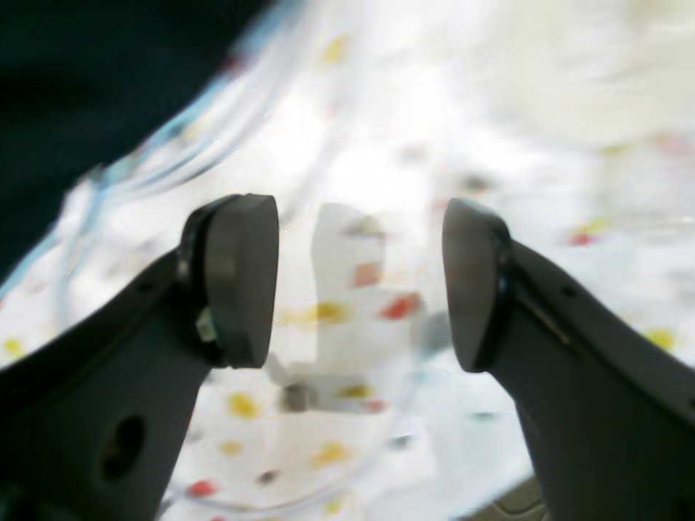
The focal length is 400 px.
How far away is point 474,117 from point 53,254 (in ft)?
0.57

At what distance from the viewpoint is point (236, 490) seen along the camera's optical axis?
0.18 m

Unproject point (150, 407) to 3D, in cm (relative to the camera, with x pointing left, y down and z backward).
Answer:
(3.6, 2.7, -7.3)

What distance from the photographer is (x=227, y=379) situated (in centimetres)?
16.5

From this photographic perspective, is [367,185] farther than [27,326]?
No

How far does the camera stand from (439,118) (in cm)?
13.2

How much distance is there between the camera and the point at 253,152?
0.14m

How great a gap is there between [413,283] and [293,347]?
54 mm

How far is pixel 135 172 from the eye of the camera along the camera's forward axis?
0.15 metres

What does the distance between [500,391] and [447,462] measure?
0.04 m

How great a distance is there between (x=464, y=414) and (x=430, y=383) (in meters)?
0.02

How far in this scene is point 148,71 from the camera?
14.4cm

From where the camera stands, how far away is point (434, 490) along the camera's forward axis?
16.0cm

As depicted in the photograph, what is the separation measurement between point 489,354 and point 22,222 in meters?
0.19

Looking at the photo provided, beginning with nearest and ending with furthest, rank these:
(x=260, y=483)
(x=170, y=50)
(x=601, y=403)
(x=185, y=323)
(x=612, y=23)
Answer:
(x=601, y=403)
(x=185, y=323)
(x=612, y=23)
(x=170, y=50)
(x=260, y=483)

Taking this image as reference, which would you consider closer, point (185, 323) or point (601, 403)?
point (601, 403)

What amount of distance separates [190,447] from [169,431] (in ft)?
0.37

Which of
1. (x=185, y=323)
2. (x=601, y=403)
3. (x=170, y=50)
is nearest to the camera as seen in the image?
(x=601, y=403)

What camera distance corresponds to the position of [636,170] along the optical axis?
0.12 meters

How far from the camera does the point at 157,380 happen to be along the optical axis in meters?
0.07

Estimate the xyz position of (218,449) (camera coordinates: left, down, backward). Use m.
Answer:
(0.056, 0.082, -0.173)

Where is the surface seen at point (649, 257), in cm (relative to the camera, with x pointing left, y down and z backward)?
(-10.0, -0.1, -12.9)

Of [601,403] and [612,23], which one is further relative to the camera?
[612,23]
